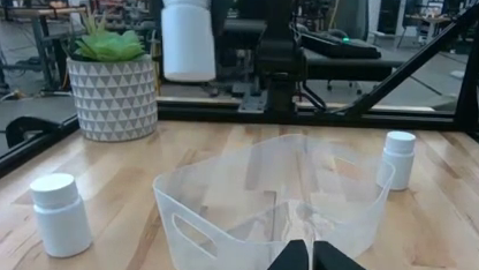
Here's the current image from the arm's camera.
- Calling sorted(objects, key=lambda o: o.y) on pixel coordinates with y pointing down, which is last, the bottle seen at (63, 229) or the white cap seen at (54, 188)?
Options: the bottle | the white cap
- the bottle
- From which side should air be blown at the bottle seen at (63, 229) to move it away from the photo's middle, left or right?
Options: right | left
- right
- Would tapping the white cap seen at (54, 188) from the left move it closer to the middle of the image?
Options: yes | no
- yes
